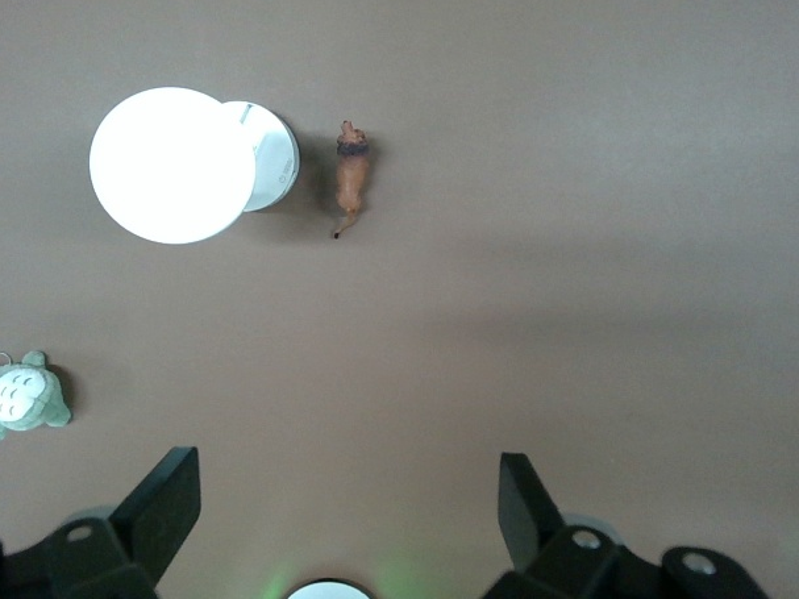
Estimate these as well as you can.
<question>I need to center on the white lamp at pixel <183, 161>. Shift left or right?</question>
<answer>left</answer>
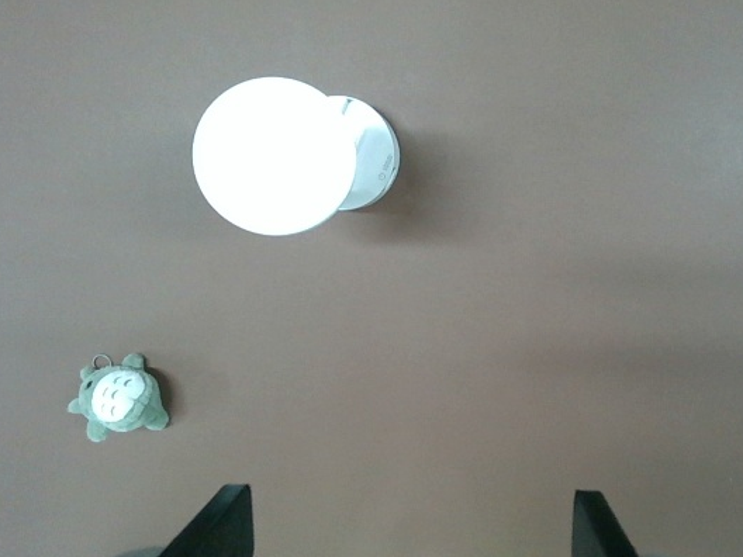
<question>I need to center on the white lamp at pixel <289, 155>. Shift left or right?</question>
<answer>left</answer>
